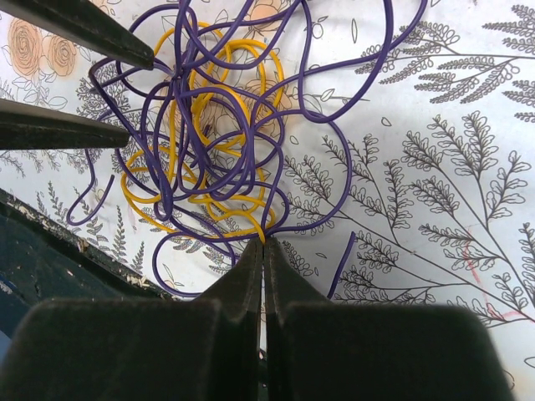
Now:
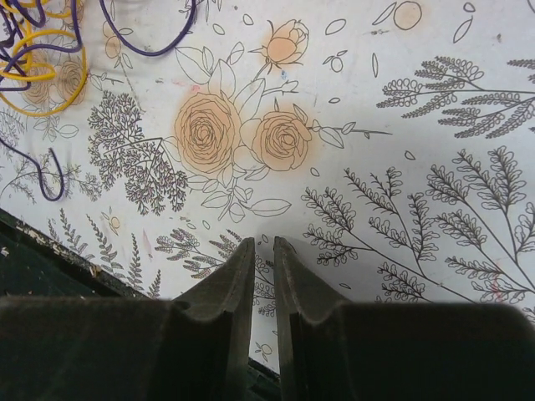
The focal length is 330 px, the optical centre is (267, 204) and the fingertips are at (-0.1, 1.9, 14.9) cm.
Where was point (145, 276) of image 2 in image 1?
[129, 249]
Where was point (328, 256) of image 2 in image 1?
[305, 225]
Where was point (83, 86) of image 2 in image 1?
[72, 57]
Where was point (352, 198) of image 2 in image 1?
[329, 166]
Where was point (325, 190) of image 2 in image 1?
[304, 158]
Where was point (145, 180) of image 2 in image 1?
[130, 151]
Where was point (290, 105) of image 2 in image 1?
[271, 73]
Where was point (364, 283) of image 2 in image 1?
[339, 252]
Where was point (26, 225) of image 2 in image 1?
[17, 200]
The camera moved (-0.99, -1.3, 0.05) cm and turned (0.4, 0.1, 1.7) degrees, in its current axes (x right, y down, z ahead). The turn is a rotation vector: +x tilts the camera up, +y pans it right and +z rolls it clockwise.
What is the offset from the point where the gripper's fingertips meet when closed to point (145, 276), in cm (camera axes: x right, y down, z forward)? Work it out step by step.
In image 1: (129, 249)
Lens distortion: small
With the camera's turn undone = (129, 249) rotated by (-0.4, -0.1, -1.7) degrees = (130, 255)
Shift in y = 255 - 276 = -21 px
Pixels from centre = 255 - 204 = 51 px
Depth = (focal length · move down - pixels from centre · move ahead) / shift = (330 · (-1.3) - 51 · 0.05) / (-21) = (-429 - 2.55) / (-21) = -431.55 / (-21) = 20.6 cm
Right of the camera = (x - centre x) · depth / focal length = (145 - 267) · 20.6 / 330 = -7.6 cm
Down from the camera = (y - centre y) · depth / focal length = (276 - 204) · 20.6 / 330 = 4.5 cm
From the fingertips = (right, down, depth) - fingertips = (-7.6, 4.5, 20.6) - (-0.1, 1.9, 14.9) = (-7.5, 2.6, 5.7) cm
Would closing now pinch that exact spot? no
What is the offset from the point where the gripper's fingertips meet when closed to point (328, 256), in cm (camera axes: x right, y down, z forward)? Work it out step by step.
In image 1: (305, 225)
Lens distortion: small
With the camera's turn undone = (305, 225) rotated by (-0.4, -0.1, -1.7) degrees = (305, 226)
Shift in y = 226 - 256 = -30 px
Pixels from centre = 226 - 204 = 22 px
Depth = (focal length · move down - pixels from centre · move ahead) / shift = (330 · (-1.3) - 22 · 0.05) / (-30) = (-429 - 1.1) / (-30) = -430.1 / (-30) = 14.3 cm
Right of the camera = (x - centre x) · depth / focal length = (328 - 267) · 14.3 / 330 = 2.6 cm
Down from the camera = (y - centre y) · depth / focal length = (256 - 204) · 14.3 / 330 = 2.3 cm
From the fingertips = (right, down, depth) - fingertips = (2.6, 2.3, 14.3) - (-0.1, 1.9, 14.9) = (2.7, 0.4, -0.6) cm
Would closing now pinch that exact spot? maybe
